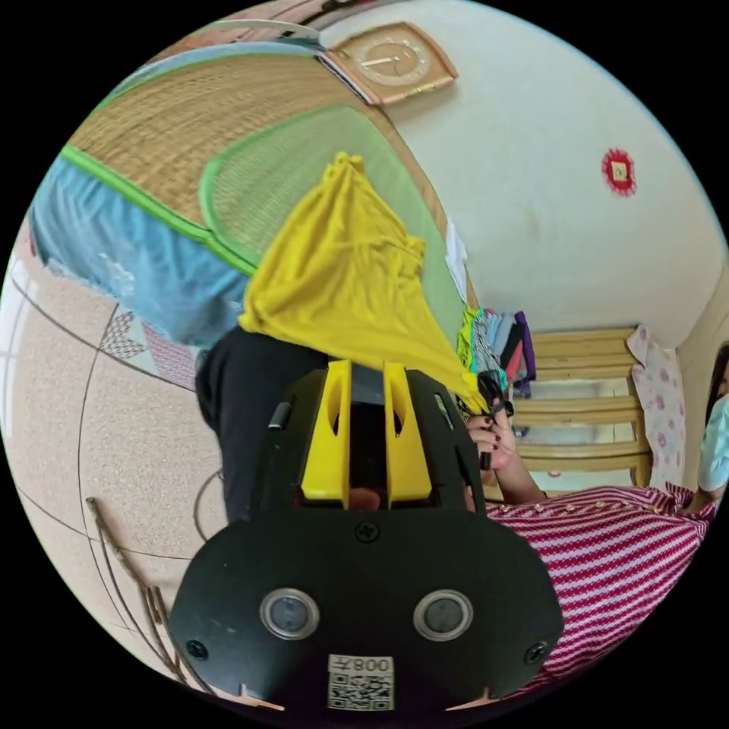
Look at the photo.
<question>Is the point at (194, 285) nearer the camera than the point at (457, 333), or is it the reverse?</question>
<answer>point at (194, 285)</answer>
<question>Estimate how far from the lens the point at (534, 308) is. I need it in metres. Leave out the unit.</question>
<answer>1.69</answer>
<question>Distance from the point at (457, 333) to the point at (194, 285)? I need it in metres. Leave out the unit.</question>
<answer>1.13</answer>
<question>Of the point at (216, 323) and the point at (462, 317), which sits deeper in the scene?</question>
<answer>point at (462, 317)</answer>
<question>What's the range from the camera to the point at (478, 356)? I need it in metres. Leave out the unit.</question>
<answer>1.22</answer>
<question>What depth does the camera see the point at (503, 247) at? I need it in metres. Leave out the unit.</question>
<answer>1.23</answer>
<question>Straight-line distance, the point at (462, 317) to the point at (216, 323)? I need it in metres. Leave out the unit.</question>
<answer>1.25</answer>
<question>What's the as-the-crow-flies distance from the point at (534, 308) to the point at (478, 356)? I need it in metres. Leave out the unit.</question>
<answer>1.21</answer>
